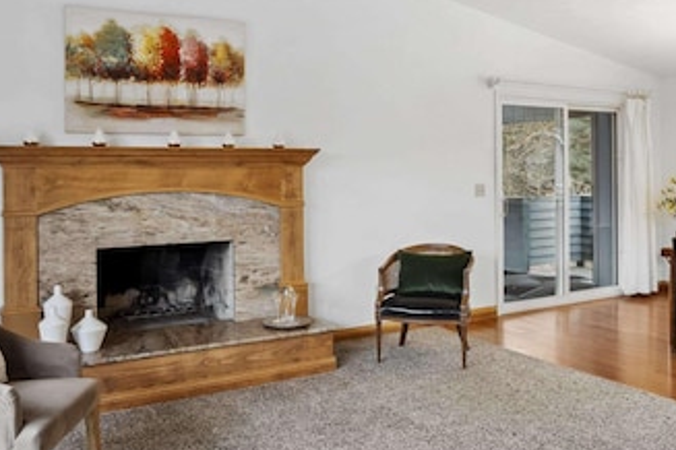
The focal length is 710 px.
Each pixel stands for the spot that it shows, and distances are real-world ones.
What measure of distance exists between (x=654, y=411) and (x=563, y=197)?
3.22m

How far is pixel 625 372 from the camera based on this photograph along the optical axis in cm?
446

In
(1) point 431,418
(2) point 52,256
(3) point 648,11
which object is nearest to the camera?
(1) point 431,418

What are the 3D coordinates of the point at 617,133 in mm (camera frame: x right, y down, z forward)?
(2771, -916, 6963)

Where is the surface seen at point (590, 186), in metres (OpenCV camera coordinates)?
(2.47, -0.38, 6.90)

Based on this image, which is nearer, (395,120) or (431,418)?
(431,418)

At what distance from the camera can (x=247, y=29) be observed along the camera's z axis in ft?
16.2

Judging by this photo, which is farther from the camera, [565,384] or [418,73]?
[418,73]

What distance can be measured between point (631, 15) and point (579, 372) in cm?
282

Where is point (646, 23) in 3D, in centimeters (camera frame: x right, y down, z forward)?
(245, -160, 554)

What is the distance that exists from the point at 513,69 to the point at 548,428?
3.54 m

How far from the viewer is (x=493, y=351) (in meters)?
5.02

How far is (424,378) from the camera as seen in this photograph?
174 inches

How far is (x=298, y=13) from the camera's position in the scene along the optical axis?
16.8 feet

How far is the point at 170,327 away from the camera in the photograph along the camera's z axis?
15.7 feet

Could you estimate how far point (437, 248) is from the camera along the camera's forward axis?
5349mm

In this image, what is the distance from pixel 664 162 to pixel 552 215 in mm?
1559

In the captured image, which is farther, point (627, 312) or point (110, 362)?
point (627, 312)

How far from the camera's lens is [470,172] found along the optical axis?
5.93 meters

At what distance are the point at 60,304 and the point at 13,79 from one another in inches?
54.5

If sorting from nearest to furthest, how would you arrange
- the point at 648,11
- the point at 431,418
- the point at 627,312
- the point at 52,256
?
1. the point at 431,418
2. the point at 52,256
3. the point at 648,11
4. the point at 627,312

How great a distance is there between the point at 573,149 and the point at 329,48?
279 cm

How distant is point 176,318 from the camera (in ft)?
16.6
